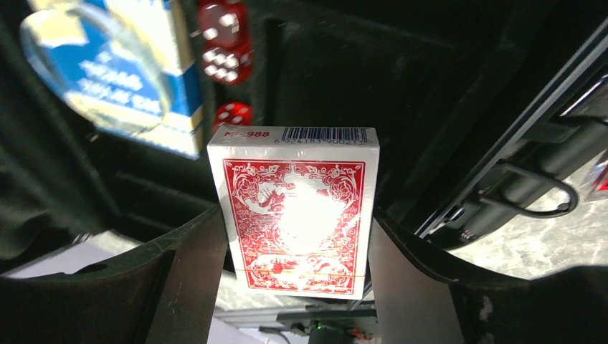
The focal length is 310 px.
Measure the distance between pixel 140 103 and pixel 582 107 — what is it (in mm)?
175

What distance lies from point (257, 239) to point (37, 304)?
97 mm

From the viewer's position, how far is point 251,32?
0.392ft

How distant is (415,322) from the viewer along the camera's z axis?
0.08 metres

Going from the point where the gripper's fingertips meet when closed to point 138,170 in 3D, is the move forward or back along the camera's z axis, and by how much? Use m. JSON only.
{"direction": "forward", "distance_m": 0.075}

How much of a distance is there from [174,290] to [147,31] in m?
0.10

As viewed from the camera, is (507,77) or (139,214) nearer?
(507,77)

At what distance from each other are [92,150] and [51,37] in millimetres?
80

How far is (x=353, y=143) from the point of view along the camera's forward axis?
11.3 cm

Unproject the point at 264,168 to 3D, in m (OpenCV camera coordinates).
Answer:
(-0.017, -0.001, 0.118)

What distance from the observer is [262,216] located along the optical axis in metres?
0.13

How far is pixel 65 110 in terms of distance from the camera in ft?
0.55

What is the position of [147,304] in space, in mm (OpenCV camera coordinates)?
(-38, 31, 72)

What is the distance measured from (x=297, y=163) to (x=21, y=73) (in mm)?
141

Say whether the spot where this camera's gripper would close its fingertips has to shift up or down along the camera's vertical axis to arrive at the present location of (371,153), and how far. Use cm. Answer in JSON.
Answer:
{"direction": "up", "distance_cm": 2.5}

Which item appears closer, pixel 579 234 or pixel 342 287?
pixel 342 287

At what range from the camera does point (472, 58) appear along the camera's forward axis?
0.10 meters

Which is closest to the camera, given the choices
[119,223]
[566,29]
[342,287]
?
[566,29]

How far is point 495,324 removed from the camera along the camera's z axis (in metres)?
0.05

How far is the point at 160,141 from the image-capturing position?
0.584 feet

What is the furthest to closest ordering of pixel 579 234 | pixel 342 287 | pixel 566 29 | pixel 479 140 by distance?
pixel 579 234
pixel 342 287
pixel 479 140
pixel 566 29

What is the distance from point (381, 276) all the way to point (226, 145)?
0.07 m

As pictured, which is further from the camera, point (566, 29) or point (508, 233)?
point (508, 233)

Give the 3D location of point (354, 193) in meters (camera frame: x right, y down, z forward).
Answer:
(0.018, 0.009, 0.121)

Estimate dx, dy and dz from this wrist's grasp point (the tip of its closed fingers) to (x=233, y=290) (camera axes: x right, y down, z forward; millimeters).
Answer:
(-110, 164, 322)

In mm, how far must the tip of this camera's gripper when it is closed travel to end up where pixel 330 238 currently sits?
23

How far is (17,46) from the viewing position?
0.447 ft
